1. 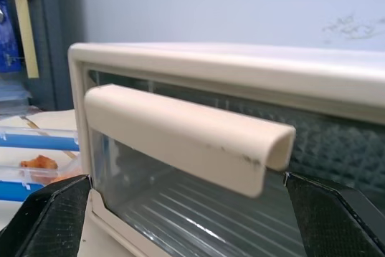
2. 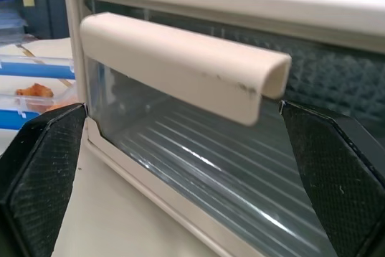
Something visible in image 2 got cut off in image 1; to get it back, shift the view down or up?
down
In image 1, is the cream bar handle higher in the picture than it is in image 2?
no
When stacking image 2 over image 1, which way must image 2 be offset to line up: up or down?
down
